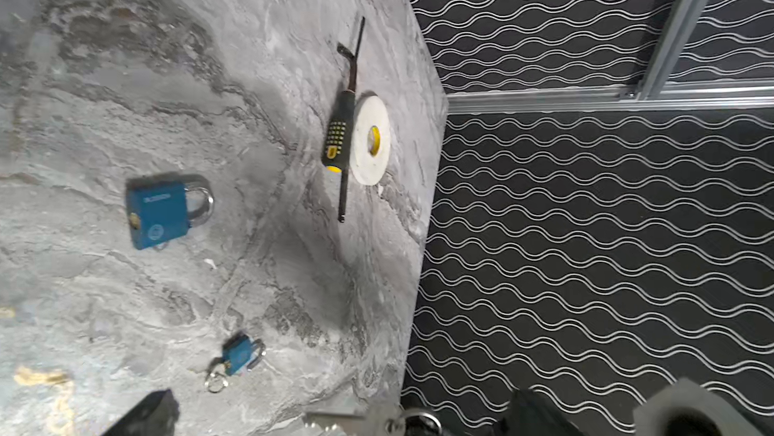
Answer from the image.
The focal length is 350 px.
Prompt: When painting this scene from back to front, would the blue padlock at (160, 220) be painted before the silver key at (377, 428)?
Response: yes

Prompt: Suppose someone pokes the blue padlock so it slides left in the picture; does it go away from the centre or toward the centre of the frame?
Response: away from the centre

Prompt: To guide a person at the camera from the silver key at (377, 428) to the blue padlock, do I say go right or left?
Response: left

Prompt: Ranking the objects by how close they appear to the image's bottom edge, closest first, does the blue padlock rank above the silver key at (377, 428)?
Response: no

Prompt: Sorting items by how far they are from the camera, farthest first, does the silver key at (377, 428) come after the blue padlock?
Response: yes

